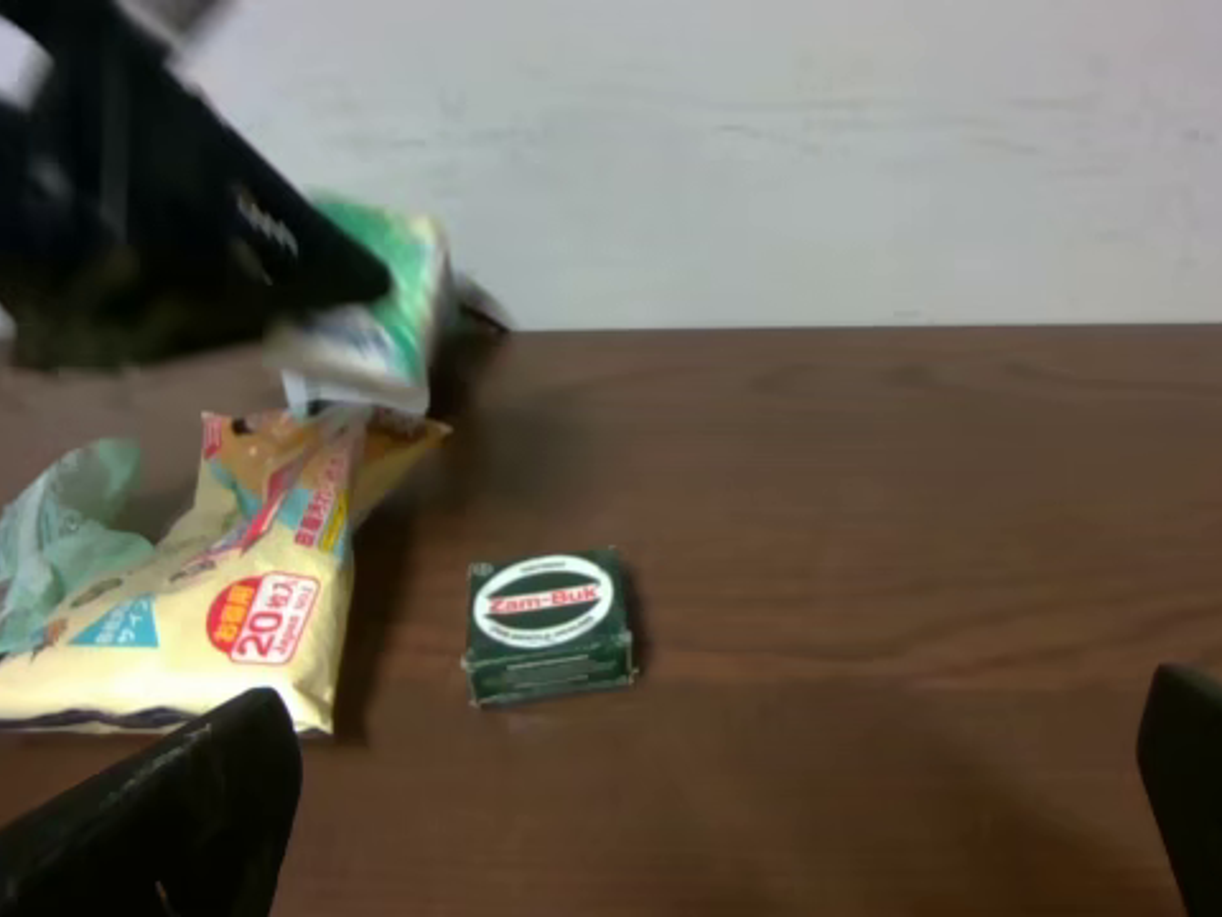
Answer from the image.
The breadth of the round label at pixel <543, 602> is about 5.5 centimeters.
